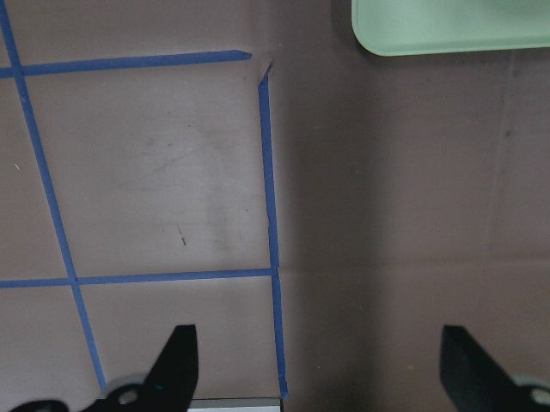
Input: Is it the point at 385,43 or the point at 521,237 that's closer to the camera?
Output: point at 385,43
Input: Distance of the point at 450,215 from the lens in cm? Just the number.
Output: 44.6
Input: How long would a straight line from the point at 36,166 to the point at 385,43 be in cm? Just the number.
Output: 38.2
